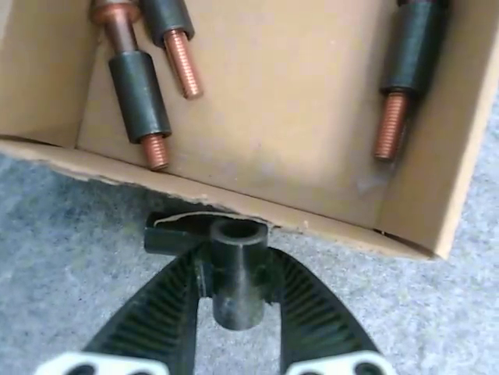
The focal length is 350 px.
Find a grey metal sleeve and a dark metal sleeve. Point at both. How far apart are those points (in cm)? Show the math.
Grey metal sleeve: pixel (422, 21), depth: about 14.2 cm
Dark metal sleeve: pixel (132, 68), depth: about 14.4 cm
Offset in the image plane: about 11.8 cm
Depth offset = 14.4 - 14.2 = 0.2 cm
Total distance = sqrt(offset in the image plane^2 + depth offset^2) = sqrt(11.8^2 + 0.2^2) = 11.8 cm
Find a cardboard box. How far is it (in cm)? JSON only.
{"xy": [274, 146], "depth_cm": 16.1}
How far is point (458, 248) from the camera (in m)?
0.161
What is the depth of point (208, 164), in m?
0.162
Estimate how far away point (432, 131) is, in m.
0.132
